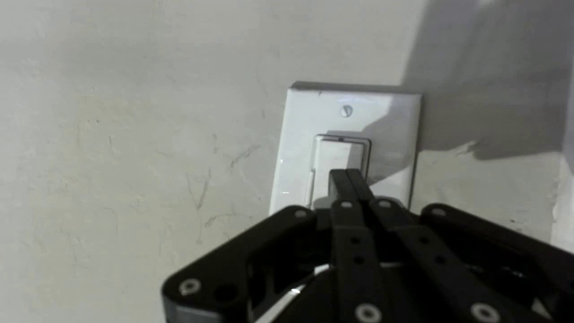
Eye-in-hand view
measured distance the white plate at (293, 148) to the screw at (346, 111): 0.039 meters
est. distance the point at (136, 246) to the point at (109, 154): 0.075 meters
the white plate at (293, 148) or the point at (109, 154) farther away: The point at (109, 154)
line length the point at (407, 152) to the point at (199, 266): 0.131 meters
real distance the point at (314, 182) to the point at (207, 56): 0.121 meters
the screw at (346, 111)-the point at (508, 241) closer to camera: The point at (508, 241)
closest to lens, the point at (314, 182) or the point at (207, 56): The point at (314, 182)
